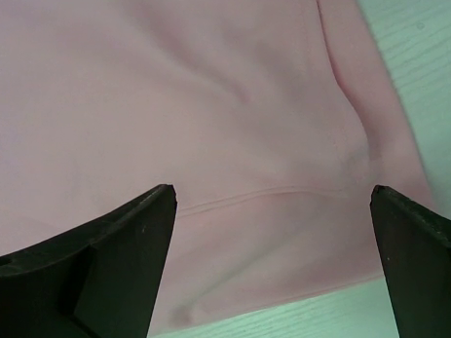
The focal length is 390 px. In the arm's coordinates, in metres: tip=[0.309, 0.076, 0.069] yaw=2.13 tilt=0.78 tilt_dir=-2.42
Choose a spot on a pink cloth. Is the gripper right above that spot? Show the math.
Pink cloth: at (184, 49)
Where the gripper would land: (292, 167)
Error right in the image ≈ -0.063 m
Error up in the image ≈ 0.068 m
Image right, in the arm's axes = (cos(yaw), sin(yaw)) = (cos(2.13), sin(2.13)) = (-0.531, 0.848)
Image up, in the arm's axes = (-sin(yaw), cos(yaw)) = (-0.848, -0.531)
Move = error right × image right + error up × image up = -0.063 × (-0.531, 0.848) + 0.068 × (-0.848, -0.531) = (-0.024, -0.090) m
Target = tip + move = (0.309, 0.076) + (-0.024, -0.090) = (0.285, -0.014) m
Length of the move = √((-0.024)² + (-0.090)²) = 0.093 m
Lined up (within 0.02 m)? 0.093 ≥ 0.02, so no
